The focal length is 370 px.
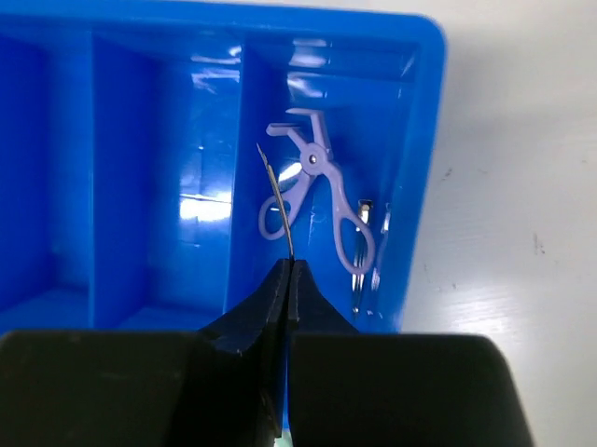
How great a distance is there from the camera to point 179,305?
0.27 m

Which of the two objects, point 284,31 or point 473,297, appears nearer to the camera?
point 284,31

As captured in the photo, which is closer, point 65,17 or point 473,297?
point 65,17

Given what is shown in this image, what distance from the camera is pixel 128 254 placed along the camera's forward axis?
242 millimetres

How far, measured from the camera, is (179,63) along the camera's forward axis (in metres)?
0.24

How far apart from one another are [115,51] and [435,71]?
177mm

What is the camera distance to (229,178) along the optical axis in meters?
0.25

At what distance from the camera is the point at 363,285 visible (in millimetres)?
241

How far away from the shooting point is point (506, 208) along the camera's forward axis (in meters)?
0.23

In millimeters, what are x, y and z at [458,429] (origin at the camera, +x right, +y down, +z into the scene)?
(12, 17, 29)

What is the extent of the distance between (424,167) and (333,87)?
10.1 cm

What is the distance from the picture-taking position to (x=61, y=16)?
0.551 ft

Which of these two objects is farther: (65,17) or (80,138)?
(80,138)

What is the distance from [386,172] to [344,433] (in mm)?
212

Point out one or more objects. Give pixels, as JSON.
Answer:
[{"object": "thin curved strip", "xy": [279, 200]}]

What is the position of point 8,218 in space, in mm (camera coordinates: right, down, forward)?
(-198, -2, 240)

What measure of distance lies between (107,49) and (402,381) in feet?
0.77

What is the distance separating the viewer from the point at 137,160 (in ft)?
0.79
